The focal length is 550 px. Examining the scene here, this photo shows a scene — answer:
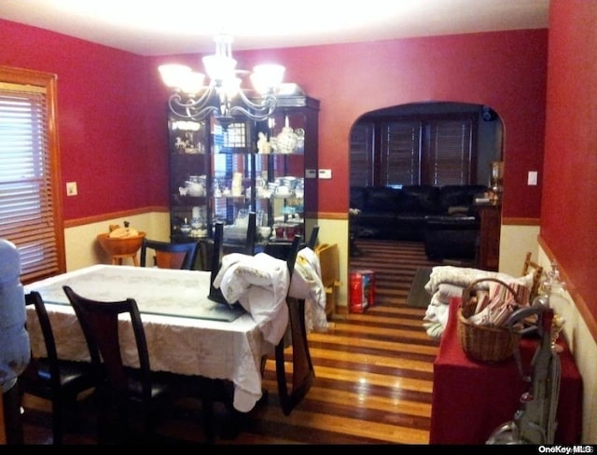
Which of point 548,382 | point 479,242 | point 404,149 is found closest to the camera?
point 548,382

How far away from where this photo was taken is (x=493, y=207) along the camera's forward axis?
6051 millimetres

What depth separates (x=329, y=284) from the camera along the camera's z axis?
16.4 feet

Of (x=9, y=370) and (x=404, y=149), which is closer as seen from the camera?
(x=9, y=370)

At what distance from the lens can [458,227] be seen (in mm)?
7781

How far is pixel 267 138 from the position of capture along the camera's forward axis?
504 centimetres

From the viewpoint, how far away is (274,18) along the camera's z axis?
406 cm

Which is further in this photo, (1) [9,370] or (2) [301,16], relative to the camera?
(2) [301,16]

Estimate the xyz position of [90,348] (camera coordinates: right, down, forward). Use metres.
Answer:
(-1.03, 0.60, 2.70)

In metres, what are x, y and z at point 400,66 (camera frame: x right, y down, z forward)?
(0.90, -1.42, 4.84)

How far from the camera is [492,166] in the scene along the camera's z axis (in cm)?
836

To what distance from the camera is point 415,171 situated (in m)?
9.88

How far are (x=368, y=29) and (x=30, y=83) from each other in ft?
8.78

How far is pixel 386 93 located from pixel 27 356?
402 centimetres

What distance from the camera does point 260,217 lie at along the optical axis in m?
5.13

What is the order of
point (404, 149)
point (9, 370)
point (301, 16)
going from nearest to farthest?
point (9, 370), point (301, 16), point (404, 149)

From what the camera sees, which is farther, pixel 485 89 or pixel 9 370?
pixel 485 89

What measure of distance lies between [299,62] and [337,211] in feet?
4.71

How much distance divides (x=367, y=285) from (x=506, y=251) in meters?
1.32

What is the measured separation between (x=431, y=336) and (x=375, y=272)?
3.96 metres

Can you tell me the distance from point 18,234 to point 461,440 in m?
3.49

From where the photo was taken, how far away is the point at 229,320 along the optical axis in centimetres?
263

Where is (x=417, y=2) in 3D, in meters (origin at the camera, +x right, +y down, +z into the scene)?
(0.79, -1.50, 3.63)
